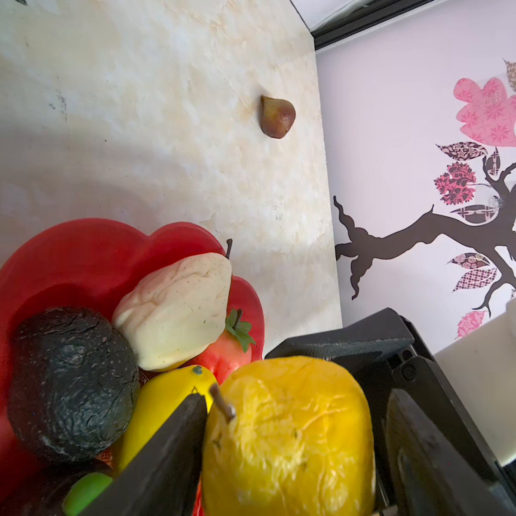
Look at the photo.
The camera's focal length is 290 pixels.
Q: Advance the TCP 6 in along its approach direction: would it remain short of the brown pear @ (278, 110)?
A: yes
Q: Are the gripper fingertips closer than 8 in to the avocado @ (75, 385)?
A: yes
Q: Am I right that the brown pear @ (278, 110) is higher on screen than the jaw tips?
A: Yes.
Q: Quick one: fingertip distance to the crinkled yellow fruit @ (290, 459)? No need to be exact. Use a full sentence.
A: From the fingertips, the distance to the crinkled yellow fruit @ (290, 459) comes to 1 in.
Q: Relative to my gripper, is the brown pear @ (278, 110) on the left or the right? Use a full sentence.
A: The side of the gripper that the brown pear @ (278, 110) is on is the left.
